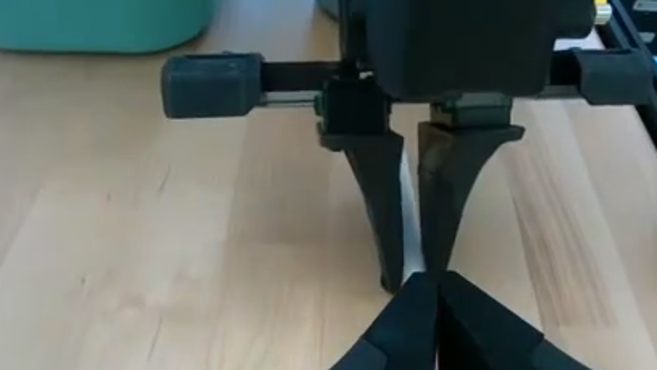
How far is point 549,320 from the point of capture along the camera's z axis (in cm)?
22.0

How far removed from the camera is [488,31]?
0.452 feet

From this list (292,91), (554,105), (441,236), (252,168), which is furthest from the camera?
(554,105)

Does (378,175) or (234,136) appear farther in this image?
(234,136)

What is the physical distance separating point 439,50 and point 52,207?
212 mm

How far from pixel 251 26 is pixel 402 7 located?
251 millimetres

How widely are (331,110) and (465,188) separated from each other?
0.213 ft

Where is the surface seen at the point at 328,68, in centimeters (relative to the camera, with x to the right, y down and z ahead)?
(0.1, -4.4, 20.0)

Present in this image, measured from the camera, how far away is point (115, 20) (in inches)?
12.55

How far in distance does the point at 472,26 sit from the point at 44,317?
0.672 feet

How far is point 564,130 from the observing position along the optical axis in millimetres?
300

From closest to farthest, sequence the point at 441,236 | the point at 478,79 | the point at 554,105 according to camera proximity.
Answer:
the point at 478,79, the point at 441,236, the point at 554,105

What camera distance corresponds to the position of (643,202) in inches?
10.36

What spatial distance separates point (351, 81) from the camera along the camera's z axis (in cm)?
19.2

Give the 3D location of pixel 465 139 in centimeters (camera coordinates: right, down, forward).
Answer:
(5.4, -1.8, 20.2)

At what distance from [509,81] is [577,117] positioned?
0.191m

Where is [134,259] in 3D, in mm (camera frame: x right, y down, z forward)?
(-87, 34, 245)

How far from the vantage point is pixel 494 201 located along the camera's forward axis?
0.265 metres

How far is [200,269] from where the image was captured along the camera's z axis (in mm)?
241

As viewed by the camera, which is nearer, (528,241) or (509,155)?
(528,241)

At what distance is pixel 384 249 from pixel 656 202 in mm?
159

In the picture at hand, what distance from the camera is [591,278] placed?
233 mm
